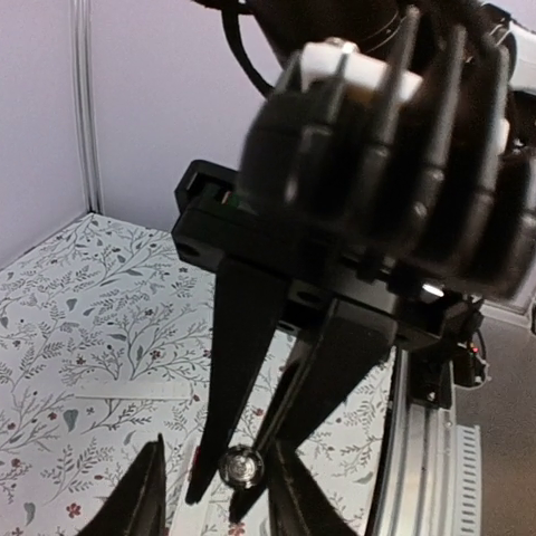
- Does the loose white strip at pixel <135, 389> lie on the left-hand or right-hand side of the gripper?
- left
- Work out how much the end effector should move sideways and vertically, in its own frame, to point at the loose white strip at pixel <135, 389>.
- left by 105 millimeters and down by 258 millimeters
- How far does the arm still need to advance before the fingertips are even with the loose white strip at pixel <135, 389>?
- 287 millimeters
